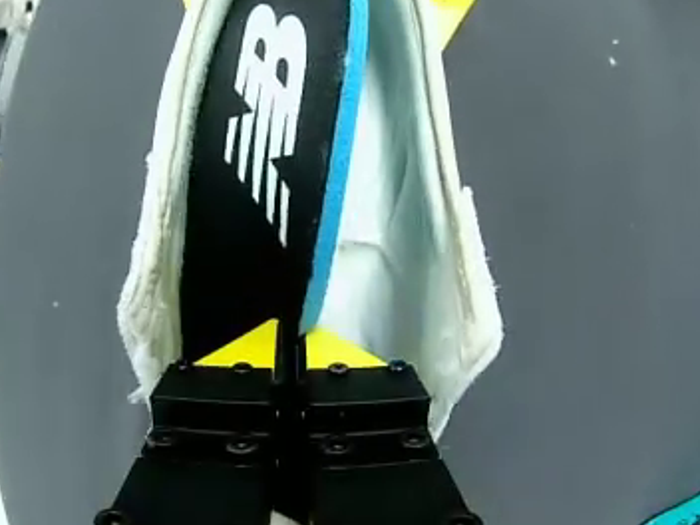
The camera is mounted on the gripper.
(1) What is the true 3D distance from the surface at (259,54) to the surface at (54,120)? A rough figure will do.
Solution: ~0.16 m
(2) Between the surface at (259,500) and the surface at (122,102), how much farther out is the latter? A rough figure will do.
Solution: ~0.11 m
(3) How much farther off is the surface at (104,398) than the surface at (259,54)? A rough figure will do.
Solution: ~0.08 m
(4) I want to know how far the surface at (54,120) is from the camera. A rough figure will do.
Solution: ~0.17 m
